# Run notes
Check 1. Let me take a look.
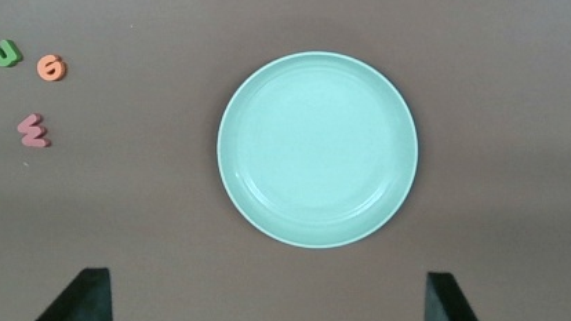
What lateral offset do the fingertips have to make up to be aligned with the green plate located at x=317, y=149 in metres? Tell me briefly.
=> Something like 0.024 metres right.
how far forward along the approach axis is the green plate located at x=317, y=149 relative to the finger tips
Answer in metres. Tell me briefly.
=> 0.379 metres along the approach axis.
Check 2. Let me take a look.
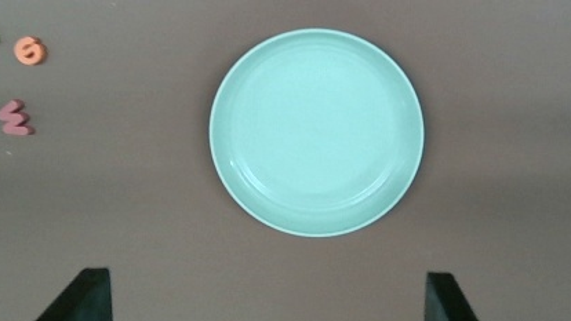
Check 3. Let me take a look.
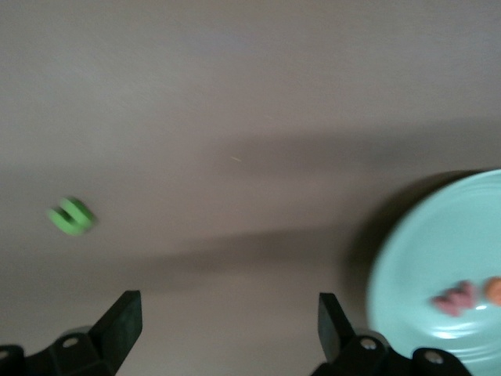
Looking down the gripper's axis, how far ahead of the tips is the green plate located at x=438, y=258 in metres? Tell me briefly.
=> 0.084 metres in the pointing direction.
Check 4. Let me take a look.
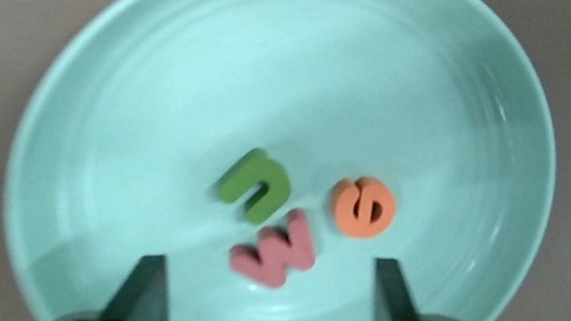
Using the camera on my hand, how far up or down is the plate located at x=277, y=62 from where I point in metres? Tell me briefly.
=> 0.066 metres up.
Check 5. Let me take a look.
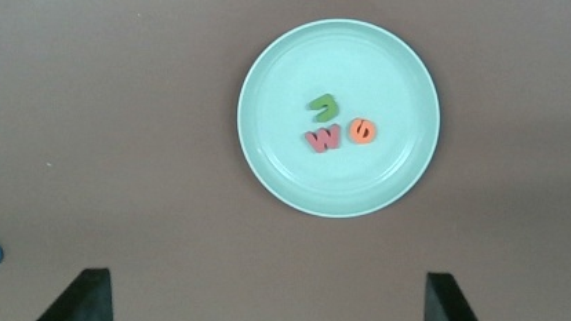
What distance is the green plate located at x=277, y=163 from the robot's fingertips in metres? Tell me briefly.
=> Roughly 0.384 metres.
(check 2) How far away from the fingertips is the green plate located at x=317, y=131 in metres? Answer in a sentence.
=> The green plate located at x=317, y=131 is 0.349 metres away.
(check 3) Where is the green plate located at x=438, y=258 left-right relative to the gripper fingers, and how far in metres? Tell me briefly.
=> Roughly 0.167 metres right.
